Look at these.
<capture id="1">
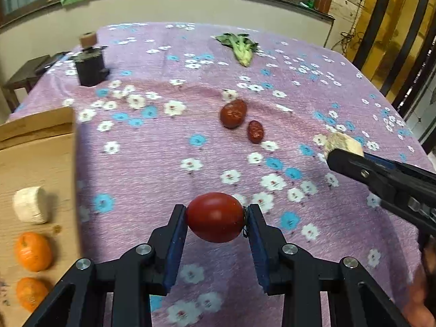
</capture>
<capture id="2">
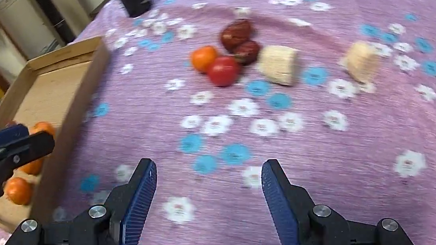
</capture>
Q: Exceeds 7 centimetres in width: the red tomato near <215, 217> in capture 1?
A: no
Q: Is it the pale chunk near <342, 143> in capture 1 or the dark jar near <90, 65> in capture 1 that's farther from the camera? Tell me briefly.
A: The more distant is the dark jar.
